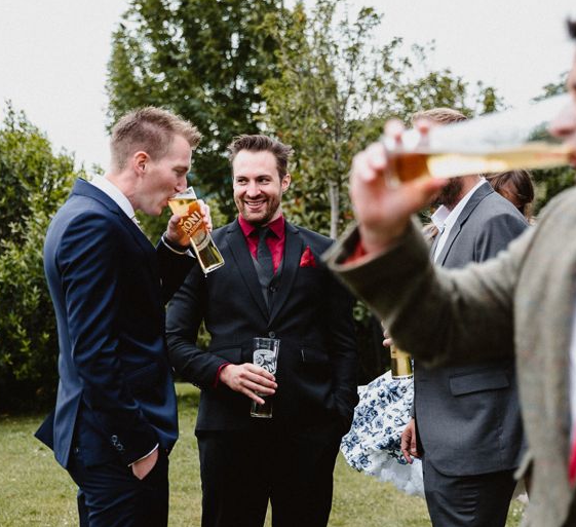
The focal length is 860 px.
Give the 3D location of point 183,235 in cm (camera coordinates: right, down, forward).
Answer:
(-51, -14, 422)

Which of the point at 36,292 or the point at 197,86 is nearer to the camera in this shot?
the point at 36,292

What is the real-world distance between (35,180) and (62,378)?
11.4m

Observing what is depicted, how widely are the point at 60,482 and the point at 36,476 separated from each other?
1.36 feet

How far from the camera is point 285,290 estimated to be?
4524 mm

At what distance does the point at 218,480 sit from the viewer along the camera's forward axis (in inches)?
173

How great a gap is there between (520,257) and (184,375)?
277 cm

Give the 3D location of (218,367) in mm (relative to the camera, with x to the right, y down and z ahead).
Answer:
(-351, 521, 4334)

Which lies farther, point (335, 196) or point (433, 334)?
point (335, 196)

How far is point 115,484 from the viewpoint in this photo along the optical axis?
345 cm

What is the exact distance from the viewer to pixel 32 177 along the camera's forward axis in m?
14.5

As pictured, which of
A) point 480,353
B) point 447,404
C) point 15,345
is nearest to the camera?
point 480,353

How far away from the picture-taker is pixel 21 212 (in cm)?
1448

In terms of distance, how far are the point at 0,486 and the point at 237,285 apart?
5.39 metres

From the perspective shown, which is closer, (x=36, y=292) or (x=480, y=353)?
(x=480, y=353)

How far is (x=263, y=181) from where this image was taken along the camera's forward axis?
456cm

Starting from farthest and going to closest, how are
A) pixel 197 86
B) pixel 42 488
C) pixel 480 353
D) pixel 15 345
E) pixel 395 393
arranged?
pixel 197 86 → pixel 15 345 → pixel 42 488 → pixel 395 393 → pixel 480 353

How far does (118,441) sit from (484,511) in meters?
1.58

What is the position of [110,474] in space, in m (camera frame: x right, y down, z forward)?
(-0.71, 0.84, 3.45)

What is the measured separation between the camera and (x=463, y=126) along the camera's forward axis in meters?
1.52

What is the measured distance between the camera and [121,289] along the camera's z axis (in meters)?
3.51

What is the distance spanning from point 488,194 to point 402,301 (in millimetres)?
2294

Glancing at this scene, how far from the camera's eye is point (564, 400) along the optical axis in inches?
64.7
